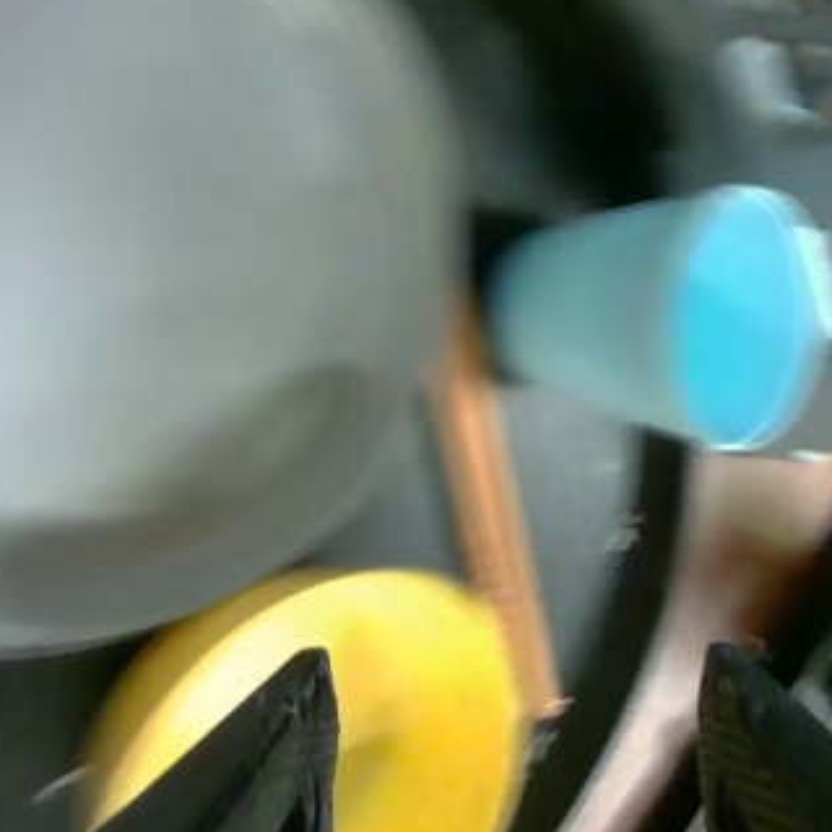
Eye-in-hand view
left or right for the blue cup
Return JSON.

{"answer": "right"}

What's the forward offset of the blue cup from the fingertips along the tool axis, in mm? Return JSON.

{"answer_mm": 141}

